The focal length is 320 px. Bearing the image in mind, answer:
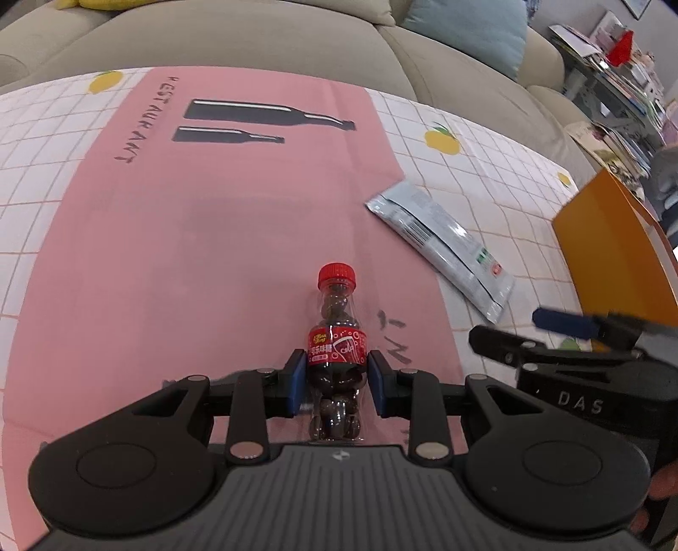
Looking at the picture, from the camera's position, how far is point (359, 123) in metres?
0.309

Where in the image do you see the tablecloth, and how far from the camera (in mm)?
[191, 254], 177 mm

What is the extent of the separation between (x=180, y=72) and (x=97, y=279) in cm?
29.1

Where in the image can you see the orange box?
(615,254)

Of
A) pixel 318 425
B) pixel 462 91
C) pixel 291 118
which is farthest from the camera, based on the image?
pixel 462 91

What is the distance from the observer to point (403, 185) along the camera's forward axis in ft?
0.870

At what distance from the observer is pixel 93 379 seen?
123mm

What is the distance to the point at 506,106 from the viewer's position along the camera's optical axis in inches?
21.74

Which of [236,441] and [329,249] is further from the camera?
[329,249]

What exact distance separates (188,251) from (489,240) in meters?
0.253

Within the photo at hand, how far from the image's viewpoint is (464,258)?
244 millimetres

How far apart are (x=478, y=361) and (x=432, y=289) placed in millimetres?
62

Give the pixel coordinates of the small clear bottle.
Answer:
(337, 352)

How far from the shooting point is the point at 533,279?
271mm

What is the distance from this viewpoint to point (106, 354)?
13.2 centimetres

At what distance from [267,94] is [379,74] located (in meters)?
0.232

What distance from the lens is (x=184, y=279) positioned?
0.169 m

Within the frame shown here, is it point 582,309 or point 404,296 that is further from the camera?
point 582,309

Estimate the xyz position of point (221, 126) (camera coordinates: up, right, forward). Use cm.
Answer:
(14.1, -10.7, 24.5)

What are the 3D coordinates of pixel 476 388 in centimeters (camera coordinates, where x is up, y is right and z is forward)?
(-3.2, 4.1, 8.7)
